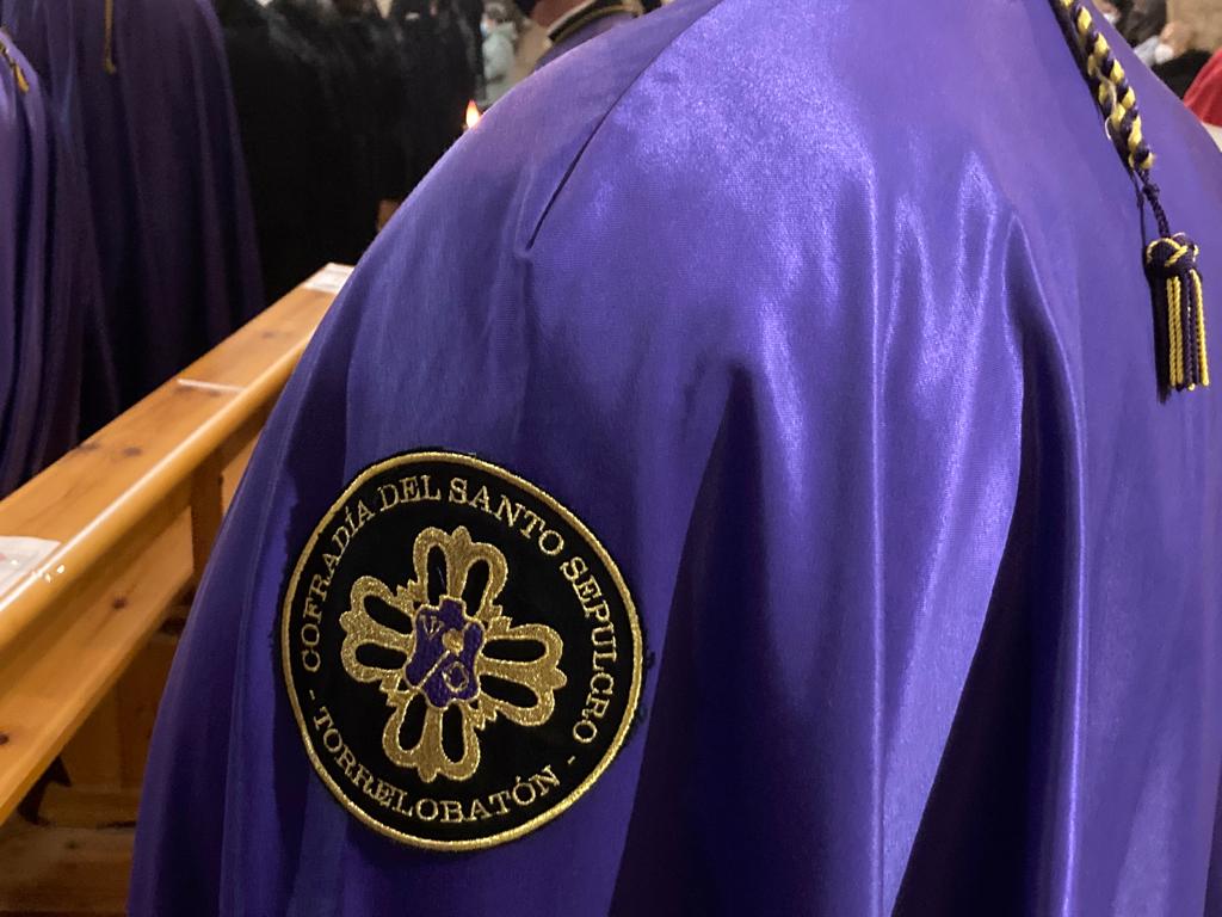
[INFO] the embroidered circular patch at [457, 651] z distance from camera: 0.711m
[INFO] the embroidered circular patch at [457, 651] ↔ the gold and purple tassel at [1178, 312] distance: 0.344m
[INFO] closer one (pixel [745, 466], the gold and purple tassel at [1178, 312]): Pixel [745, 466]
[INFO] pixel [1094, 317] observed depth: 0.757m
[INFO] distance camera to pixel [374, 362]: 0.728m
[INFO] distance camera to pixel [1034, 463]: 0.723m
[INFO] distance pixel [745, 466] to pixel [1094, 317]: 0.178m
